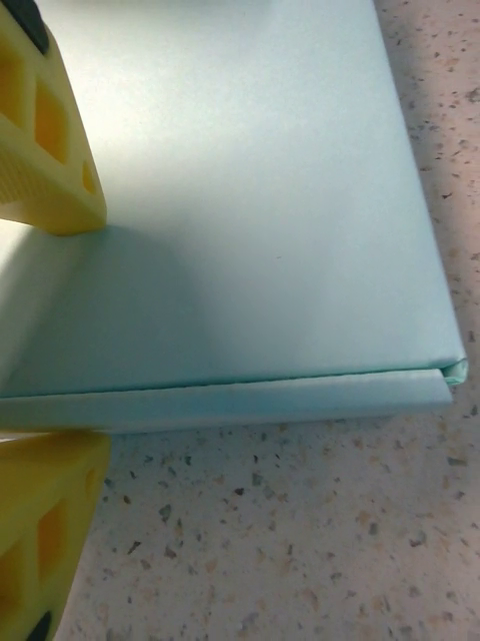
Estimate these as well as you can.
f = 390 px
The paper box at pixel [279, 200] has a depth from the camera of 8.7 cm.
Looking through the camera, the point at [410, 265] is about 8.0 cm away.
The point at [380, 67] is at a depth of 9.6 cm.
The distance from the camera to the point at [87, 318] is 8.3 cm.
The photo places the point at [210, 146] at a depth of 9.4 cm.
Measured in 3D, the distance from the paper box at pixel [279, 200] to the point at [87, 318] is 4.9 cm.
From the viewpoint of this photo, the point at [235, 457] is 10.8 cm away.
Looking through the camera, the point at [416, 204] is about 8.4 cm away.
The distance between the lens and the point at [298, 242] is 8.4 cm.
